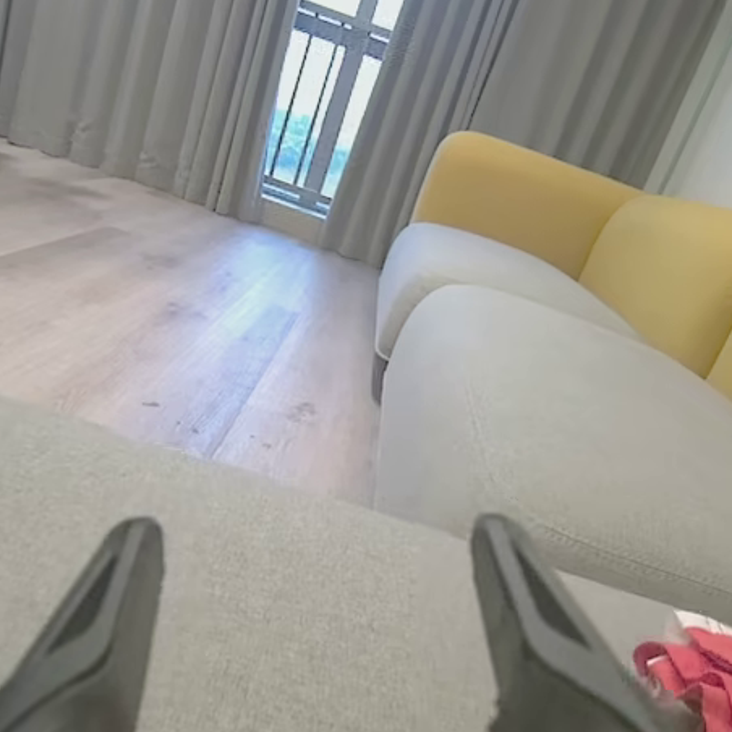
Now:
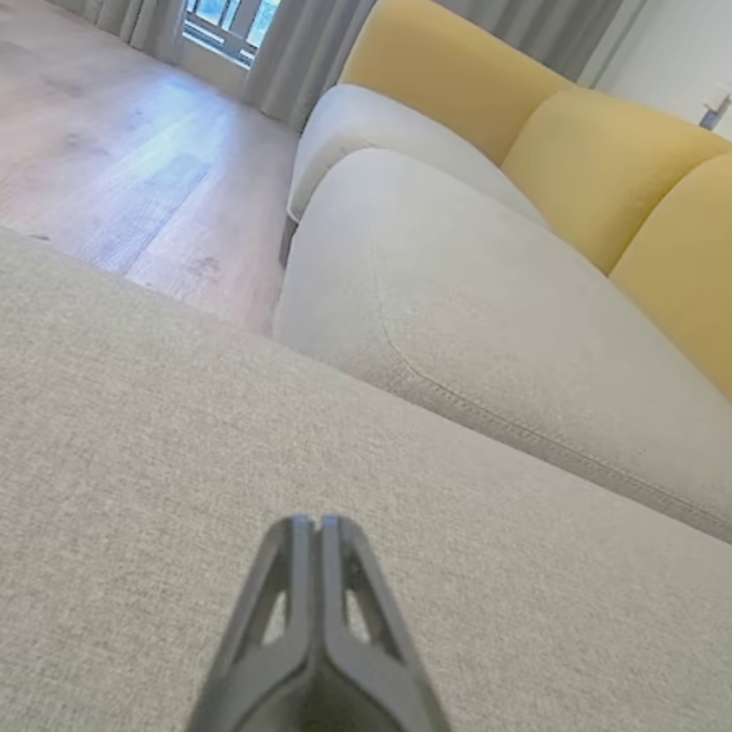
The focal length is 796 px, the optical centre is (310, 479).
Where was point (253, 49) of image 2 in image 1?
[327, 200]
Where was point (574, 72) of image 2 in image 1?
[640, 179]
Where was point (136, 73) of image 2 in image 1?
[224, 237]
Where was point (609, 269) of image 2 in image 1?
[707, 372]
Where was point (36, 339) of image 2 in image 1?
[182, 563]
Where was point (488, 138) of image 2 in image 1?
[564, 254]
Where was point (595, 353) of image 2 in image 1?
[709, 475]
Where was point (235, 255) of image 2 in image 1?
[330, 397]
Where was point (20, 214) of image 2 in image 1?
[130, 385]
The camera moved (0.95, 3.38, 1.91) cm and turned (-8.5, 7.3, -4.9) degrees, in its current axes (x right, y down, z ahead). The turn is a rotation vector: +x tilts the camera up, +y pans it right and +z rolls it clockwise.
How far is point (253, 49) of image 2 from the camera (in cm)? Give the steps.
Match in image 1: (327, 200)
Lens distortion: small
Corrected for the turn = (327, 200) rotated by (8.5, -7.3, 4.9) degrees = (254, 56)
Parallax in y = 56 - 49 = 7 px, too small to triangulate
Depth ~ 347.9 cm
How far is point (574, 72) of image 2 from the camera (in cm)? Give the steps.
Match in image 1: (640, 179)
Lens distortion: small
Corrected for the turn = (640, 179) rotated by (8.5, -7.3, 4.9) degrees = (573, 80)
Parallax in y = 80 - 72 = 8 px, too small to triangulate
Depth ~ 336.6 cm
